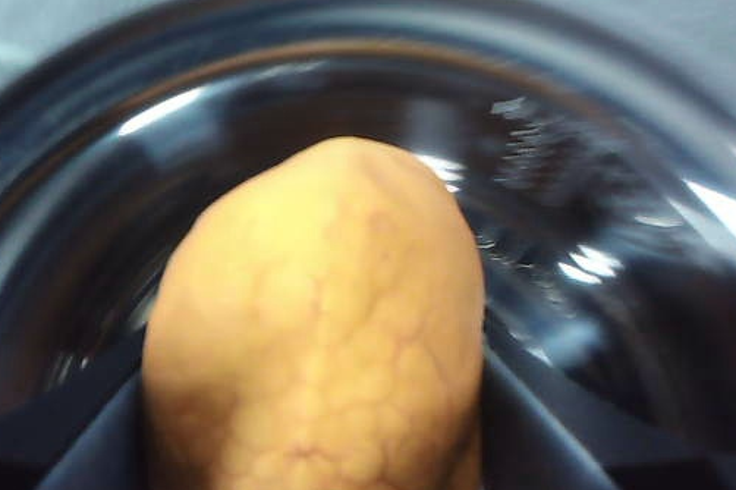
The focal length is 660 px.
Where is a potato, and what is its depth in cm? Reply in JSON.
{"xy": [318, 349], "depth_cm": 8.8}
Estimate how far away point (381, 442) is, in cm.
8.5
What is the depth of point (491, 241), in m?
0.206
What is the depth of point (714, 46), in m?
0.295
